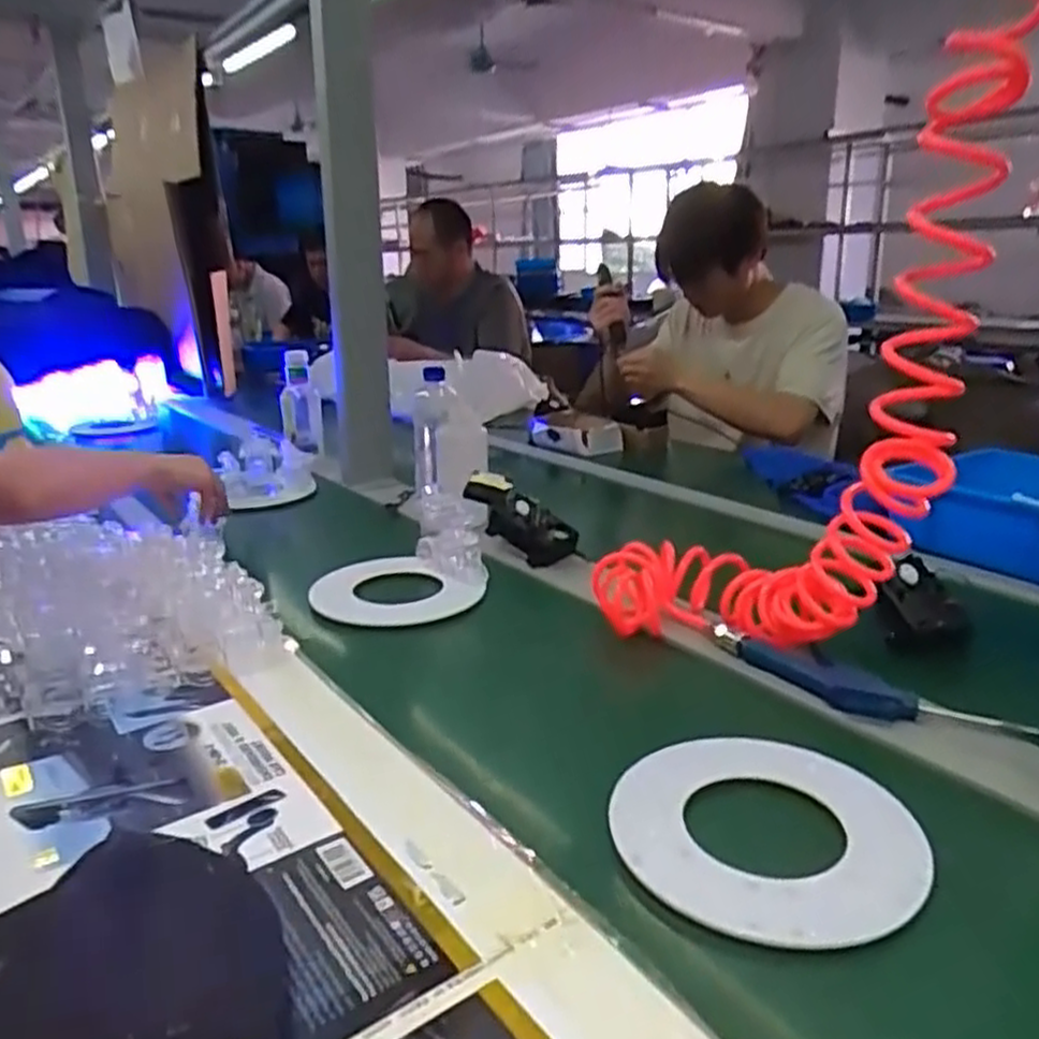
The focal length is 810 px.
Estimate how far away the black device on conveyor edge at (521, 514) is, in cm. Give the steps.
Edges: (467, 481), (568, 556)
Physical size ≈ 15.8 cm
Apparent size = √((568 - 467)² + (556 - 481)²) = 126 px
Distance = focal length × physical size / apparent size = 810 × 15.8 / 126 = 101.6 cm
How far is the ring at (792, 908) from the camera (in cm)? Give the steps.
Edges: (608, 803), (933, 884)
Physical size ≈ 21.9 cm
Apparent size = √((933 - 608)² + (884 - 803)²) = 335 px
Distance = focal length × physical size / apparent size = 810 × 21.9 / 335 = 53.0 cm
